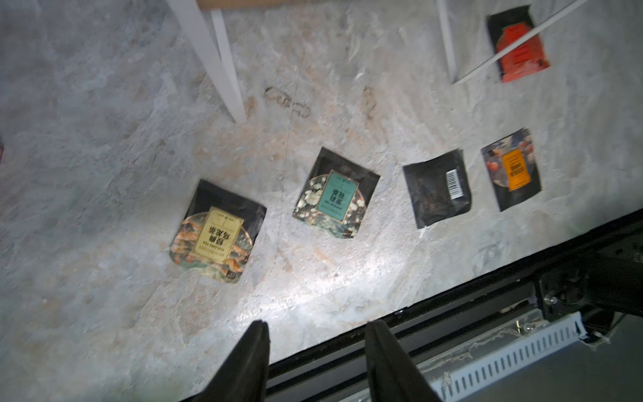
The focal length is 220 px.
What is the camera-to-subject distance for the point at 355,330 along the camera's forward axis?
0.286m

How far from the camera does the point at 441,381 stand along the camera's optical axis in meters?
0.302

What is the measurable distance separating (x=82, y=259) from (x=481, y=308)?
48.6cm

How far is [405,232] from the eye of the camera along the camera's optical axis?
0.294 metres

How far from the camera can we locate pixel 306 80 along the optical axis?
0.883 ft

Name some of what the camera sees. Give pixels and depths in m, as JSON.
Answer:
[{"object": "yellow tea bag", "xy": [216, 230], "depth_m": 0.250}]

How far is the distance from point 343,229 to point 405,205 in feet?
0.293

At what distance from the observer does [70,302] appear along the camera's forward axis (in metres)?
0.230

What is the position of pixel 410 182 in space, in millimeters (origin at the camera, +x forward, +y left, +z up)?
(293, -122, 28)

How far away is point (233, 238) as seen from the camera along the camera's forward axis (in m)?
0.253

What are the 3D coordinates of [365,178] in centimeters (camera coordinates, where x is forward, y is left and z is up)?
(27.8, -6.0, 3.1)

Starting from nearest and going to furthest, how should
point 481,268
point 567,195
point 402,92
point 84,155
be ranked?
point 84,155 → point 402,92 → point 481,268 → point 567,195

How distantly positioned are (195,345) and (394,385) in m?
0.263

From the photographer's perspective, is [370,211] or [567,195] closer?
[370,211]

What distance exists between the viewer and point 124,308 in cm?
23.8

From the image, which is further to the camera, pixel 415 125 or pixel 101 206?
pixel 415 125

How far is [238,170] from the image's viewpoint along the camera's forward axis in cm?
25.7

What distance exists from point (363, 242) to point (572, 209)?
34.1 cm
